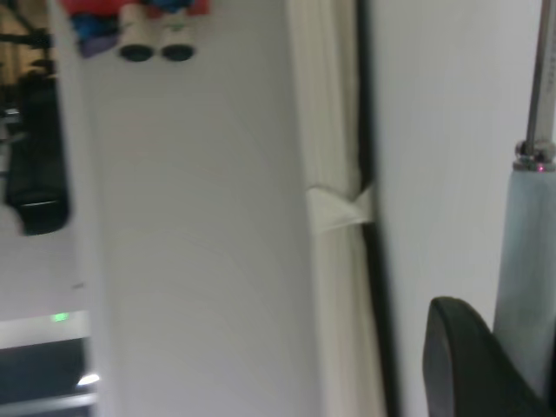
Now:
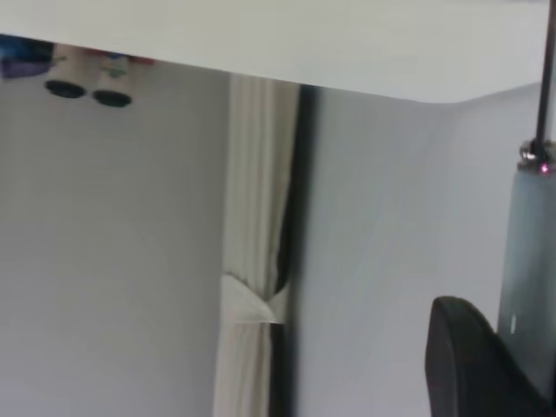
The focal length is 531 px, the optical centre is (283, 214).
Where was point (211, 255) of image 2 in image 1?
[294, 180]
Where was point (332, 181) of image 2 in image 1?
[393, 67]
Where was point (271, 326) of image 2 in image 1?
[359, 226]
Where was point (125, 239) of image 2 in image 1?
[215, 178]
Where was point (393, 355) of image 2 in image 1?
[477, 193]
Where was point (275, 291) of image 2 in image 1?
[360, 191]
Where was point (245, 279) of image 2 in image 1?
[328, 186]
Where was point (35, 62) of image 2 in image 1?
[107, 36]
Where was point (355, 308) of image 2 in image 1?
[435, 172]
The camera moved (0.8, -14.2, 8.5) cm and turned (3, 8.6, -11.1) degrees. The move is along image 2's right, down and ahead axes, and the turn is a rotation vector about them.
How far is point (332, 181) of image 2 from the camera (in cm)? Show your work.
In image 1: (393, 67)
Lens distortion: small
With the camera's turn undone = (393, 67) rotated by (-3, -8.6, 11.1) degrees = (334, 115)
Disparity in y = 115 − 181 = -66 px
Pixels from centre = 115 − 214 = -99 px
Depth = (focal length × move down − pixels from centre × move ahead) ÷ disparity = (531 × (-14.2) − (-99) × 8.5) ÷ (-66) = (-7540.2 − (-841.5)) ÷ (-66) = -6698.7 ÷ (-66) = 101.5 cm
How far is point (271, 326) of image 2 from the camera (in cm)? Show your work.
In image 1: (359, 226)
Lens distortion: small
With the camera's turn undone = (359, 226) rotated by (-3, -8.6, 11.1) degrees = (273, 260)
Disparity in y = 260 − 326 = -66 px
Pixels from centre = 260 − 214 = 46 px
Depth = (focal length × move down − pixels from centre × move ahead) ÷ disparity = (531 × (-14.2) − 46 × 8.5) ÷ (-66) = (-7540.2 − 391) ÷ (-66) = -7931.2 ÷ (-66) = 120.2 cm
